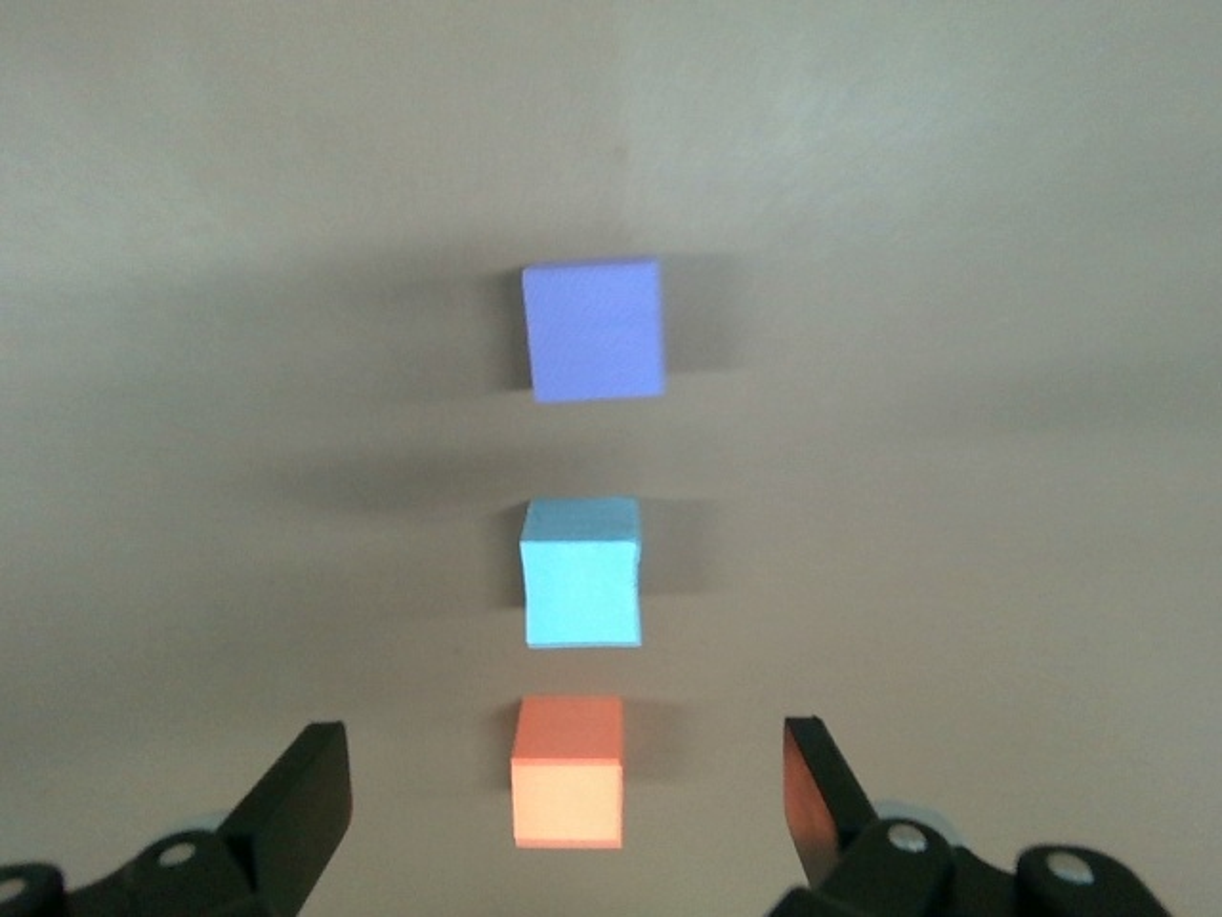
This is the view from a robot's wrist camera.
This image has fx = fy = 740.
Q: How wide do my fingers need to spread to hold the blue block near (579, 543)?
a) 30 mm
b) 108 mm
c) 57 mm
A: c)
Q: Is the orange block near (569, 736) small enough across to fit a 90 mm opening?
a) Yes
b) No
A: a)
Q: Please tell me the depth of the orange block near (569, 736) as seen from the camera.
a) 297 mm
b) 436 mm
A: b)
